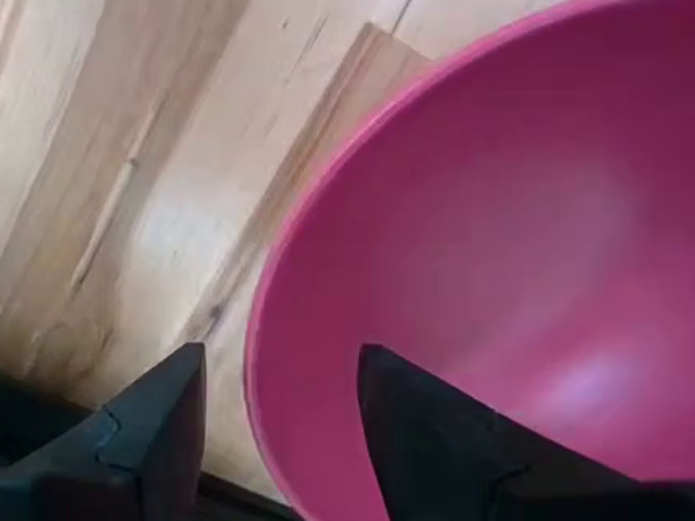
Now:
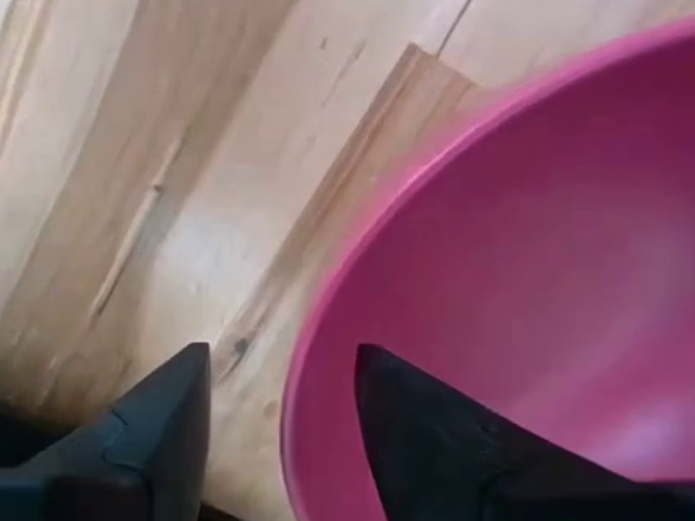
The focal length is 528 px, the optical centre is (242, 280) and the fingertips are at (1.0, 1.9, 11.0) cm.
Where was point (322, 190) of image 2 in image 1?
[287, 164]
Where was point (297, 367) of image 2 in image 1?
[252, 333]
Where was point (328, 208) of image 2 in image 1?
[293, 181]
